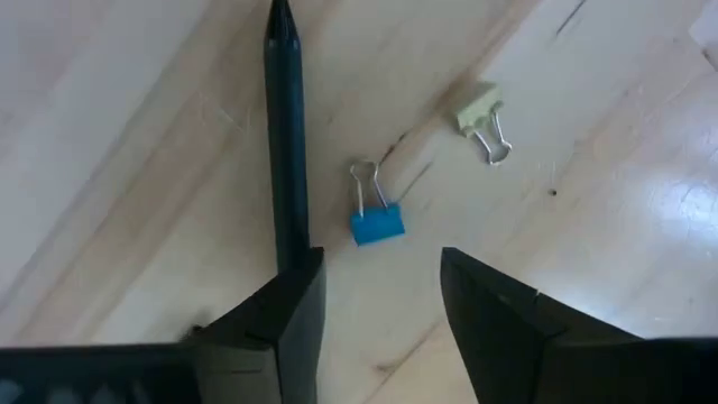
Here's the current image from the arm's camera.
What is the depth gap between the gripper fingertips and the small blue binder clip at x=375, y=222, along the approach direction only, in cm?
0.6 centimetres
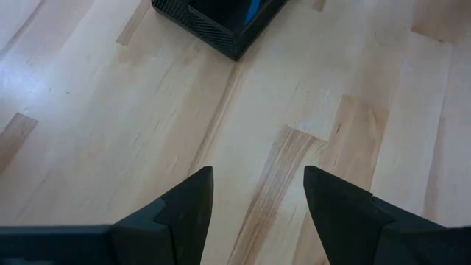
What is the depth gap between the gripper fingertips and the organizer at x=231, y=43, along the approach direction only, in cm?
12.0 centimetres
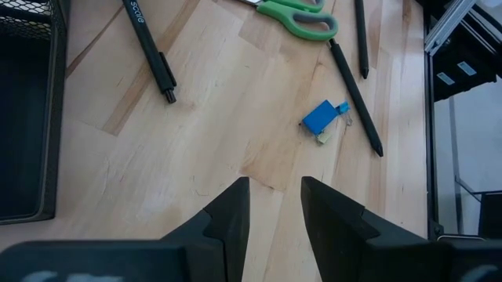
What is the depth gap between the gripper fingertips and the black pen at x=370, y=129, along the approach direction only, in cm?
17.0 centimetres
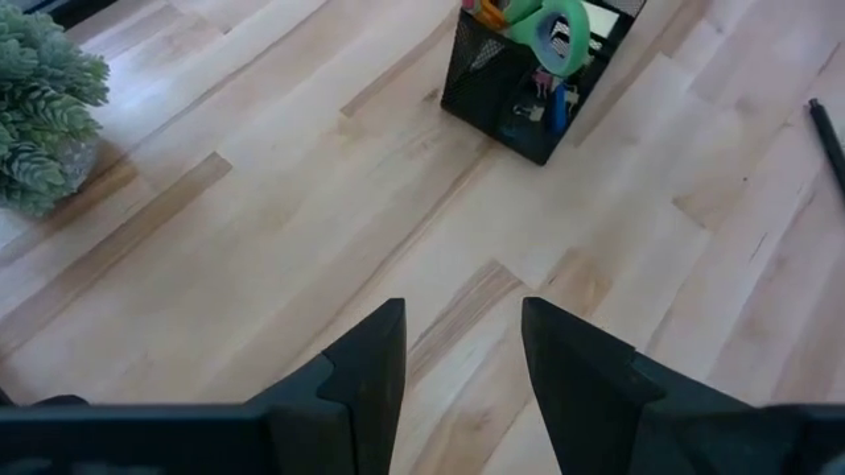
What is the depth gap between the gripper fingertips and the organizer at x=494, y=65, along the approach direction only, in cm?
25.3 centimetres
